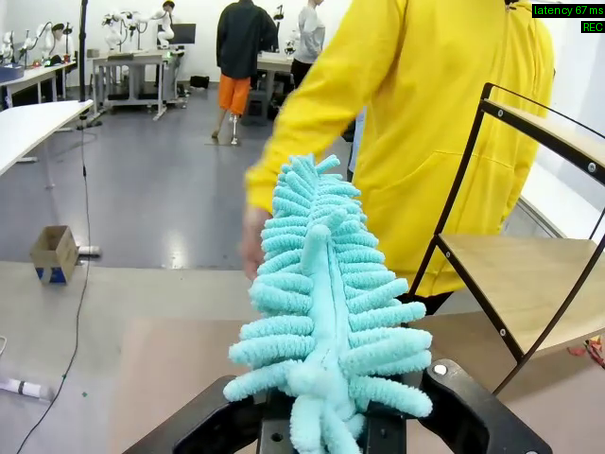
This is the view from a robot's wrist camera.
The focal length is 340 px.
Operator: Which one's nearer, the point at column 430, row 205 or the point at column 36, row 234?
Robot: point at column 430, row 205
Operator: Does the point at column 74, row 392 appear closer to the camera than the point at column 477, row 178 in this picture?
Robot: No
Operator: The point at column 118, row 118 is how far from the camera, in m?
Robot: 3.92
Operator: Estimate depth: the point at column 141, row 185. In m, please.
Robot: 2.52
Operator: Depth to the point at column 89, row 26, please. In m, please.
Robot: 3.77
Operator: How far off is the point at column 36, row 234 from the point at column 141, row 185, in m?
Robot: 0.95
